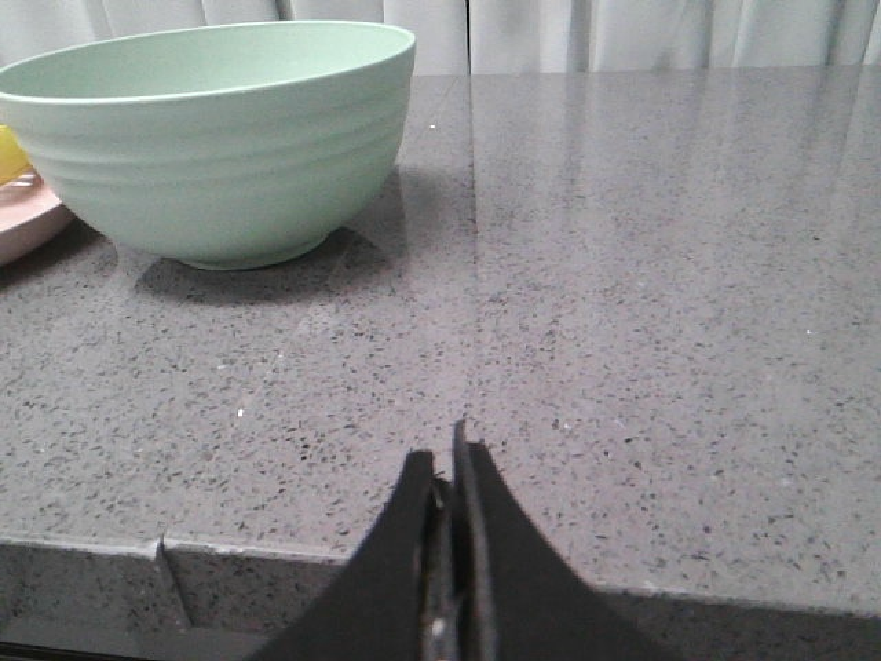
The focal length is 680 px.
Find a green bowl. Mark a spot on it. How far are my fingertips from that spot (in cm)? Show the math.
Where the fingertips would meet: at (453, 500), depth: about 11.7 cm
Green bowl: at (222, 145), depth: about 26.4 cm
Ahead = object depth - fingertip depth = 26.4 - 11.7 = 14.7 cm
Right of the fingertips: about -8.6 cm
Down from the fingertips: about -9.8 cm
Distance = sqrt(ahead^2 + right^2 + down^2) = sqrt(14.7^2 + (-8.6)^2 + (-9.8)^2) = 19.6 cm
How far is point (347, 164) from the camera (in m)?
0.301
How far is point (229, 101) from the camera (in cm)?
25.3
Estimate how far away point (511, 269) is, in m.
0.333
